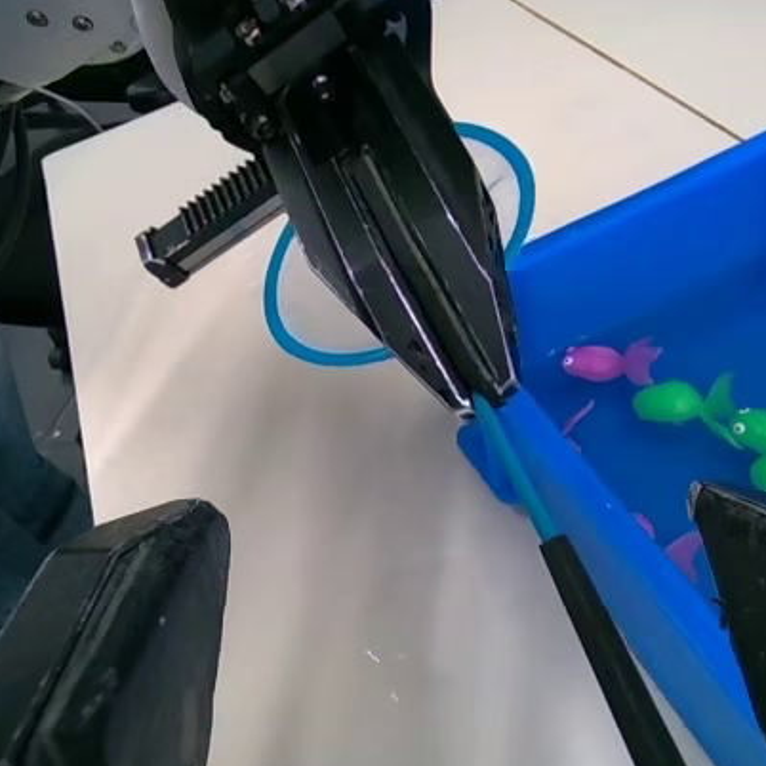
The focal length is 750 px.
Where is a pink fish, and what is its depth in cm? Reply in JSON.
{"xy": [589, 362], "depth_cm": 27.9}
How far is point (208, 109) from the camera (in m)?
0.157
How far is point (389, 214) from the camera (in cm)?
14.4
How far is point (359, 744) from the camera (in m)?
0.233
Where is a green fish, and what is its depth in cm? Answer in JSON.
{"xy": [669, 404], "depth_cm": 25.6}
